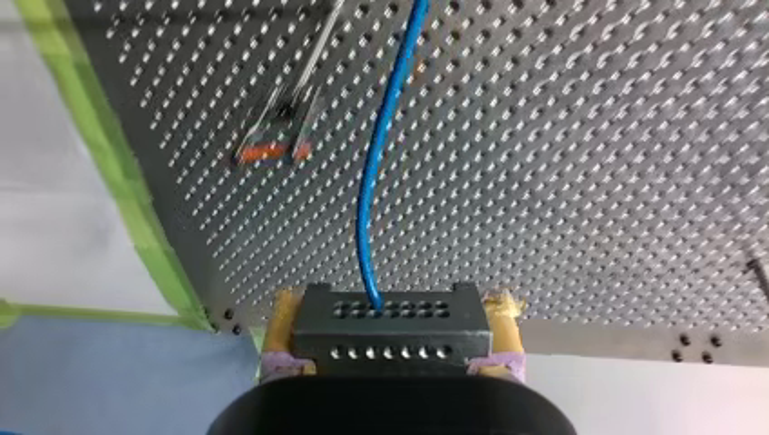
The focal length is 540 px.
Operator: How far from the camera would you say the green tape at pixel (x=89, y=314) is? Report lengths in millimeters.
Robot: About 685 mm.
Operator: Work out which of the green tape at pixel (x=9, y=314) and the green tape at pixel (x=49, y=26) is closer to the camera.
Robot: The green tape at pixel (x=49, y=26).
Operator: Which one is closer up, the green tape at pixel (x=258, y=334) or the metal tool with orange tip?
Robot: The metal tool with orange tip.
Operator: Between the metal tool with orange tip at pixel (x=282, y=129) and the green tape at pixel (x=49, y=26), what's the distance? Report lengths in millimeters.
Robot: About 181 mm.
